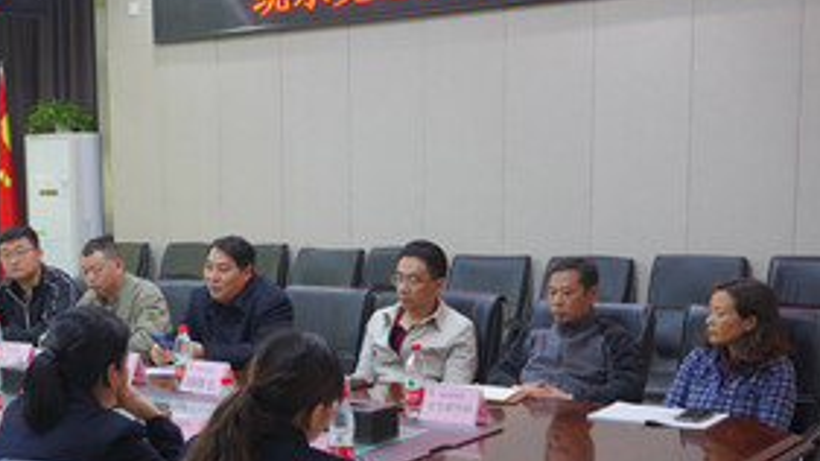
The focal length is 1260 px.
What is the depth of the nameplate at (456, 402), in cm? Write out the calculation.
Edge pixels: (421, 404), (485, 409)
True size ≈ 20.4 cm
Apparent size = √((485 - 421)² + (409 - 404)²) = 64 px
Distance from the camera = focal length · true size / apparent size = 1260 · 20.4 / 64 = 401.6 cm
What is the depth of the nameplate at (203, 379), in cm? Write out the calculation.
Edge pixels: (180, 383), (234, 383)
True size ≈ 19.5 cm
Apparent size = 234 - 180 = 54 px
Distance from the camera = focal length · true size / apparent size = 1260 · 19.5 / 54 = 455.0 cm
